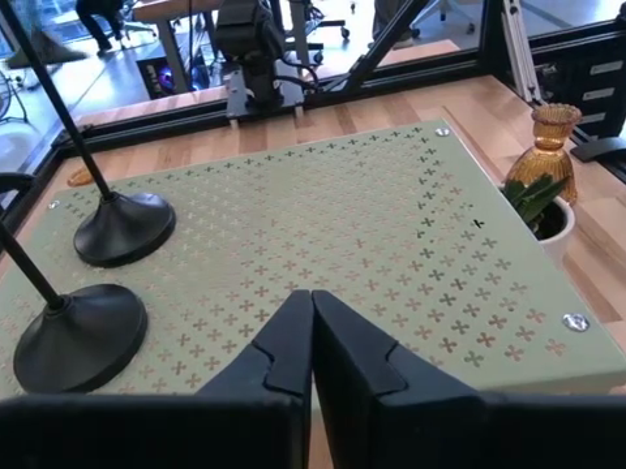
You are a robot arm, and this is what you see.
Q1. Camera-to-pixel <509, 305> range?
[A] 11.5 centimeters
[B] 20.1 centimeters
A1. B

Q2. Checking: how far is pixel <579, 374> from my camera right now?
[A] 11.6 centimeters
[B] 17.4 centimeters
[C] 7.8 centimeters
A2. B

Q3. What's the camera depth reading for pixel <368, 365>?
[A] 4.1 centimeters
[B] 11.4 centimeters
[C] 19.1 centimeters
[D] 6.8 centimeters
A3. D

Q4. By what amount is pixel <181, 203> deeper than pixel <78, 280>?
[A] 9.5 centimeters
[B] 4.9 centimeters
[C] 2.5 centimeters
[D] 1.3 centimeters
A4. B

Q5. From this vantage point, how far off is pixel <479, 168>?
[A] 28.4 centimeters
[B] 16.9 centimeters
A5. A

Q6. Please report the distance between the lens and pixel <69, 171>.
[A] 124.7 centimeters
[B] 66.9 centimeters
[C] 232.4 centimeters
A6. B

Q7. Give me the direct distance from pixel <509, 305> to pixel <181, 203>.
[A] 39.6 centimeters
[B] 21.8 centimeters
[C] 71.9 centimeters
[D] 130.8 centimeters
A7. B

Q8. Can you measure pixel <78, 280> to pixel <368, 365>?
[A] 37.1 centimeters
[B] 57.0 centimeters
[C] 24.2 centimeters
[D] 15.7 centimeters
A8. C

